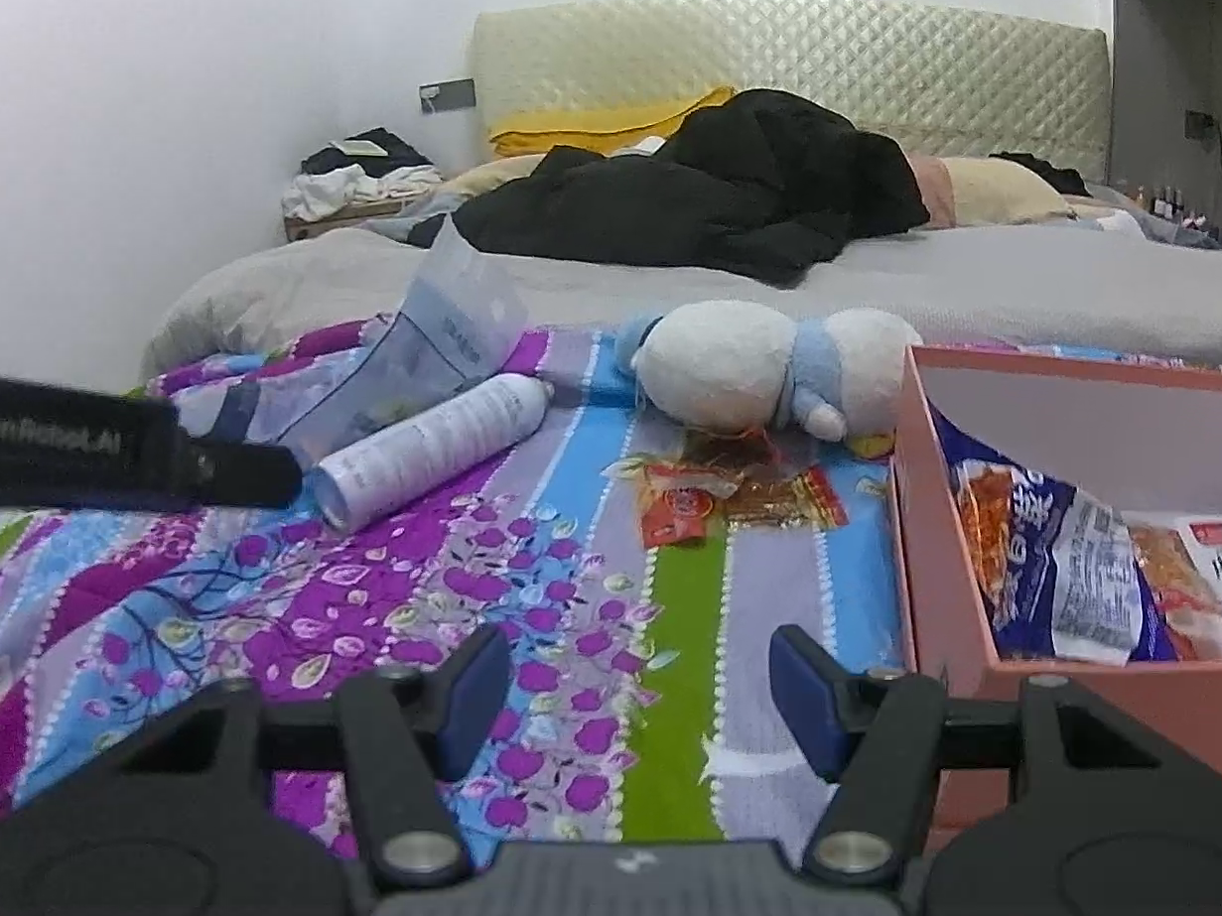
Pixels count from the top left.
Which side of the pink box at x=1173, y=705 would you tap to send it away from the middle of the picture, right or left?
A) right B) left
B
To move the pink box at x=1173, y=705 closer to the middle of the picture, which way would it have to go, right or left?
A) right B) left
B
